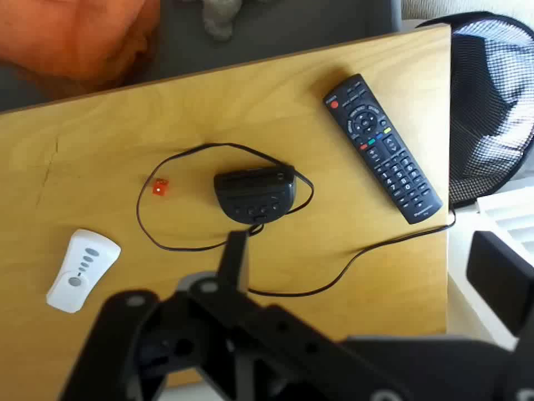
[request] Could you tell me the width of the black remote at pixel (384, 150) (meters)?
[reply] Measured across, the black remote at pixel (384, 150) comes to 0.053 m.
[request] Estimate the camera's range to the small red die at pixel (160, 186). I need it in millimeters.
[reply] The estimated depth of the small red die at pixel (160, 186) from the camera is 523 mm.
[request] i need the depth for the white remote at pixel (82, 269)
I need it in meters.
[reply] The camera is separated from the white remote at pixel (82, 269) by 0.553 m.
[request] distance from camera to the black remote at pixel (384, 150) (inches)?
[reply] The z-distance from the camera to the black remote at pixel (384, 150) is 20.0 in.
